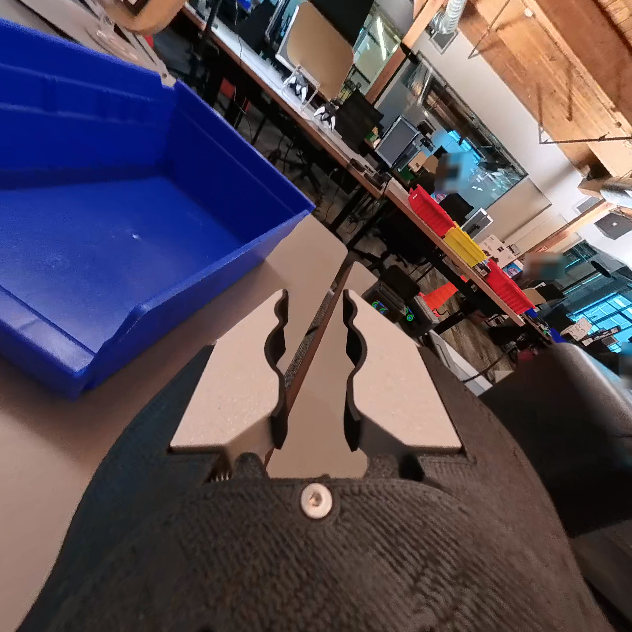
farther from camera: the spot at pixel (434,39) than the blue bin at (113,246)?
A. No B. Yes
B
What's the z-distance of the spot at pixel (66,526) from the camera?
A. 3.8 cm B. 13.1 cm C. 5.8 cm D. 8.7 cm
B
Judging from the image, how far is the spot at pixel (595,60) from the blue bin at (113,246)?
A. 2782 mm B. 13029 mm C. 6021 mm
C
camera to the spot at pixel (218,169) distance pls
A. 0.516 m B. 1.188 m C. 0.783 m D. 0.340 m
D
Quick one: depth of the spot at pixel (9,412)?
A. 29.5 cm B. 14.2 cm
B
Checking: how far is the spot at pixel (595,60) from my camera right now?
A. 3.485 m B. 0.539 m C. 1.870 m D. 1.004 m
A
